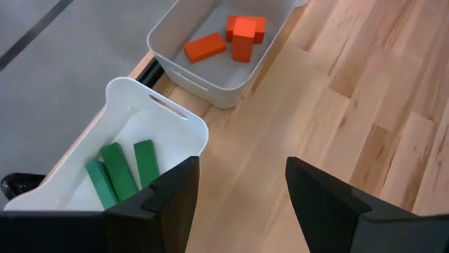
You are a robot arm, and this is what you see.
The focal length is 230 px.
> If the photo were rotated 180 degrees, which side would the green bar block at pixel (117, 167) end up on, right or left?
right
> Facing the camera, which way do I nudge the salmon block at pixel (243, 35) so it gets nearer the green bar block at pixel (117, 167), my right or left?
right
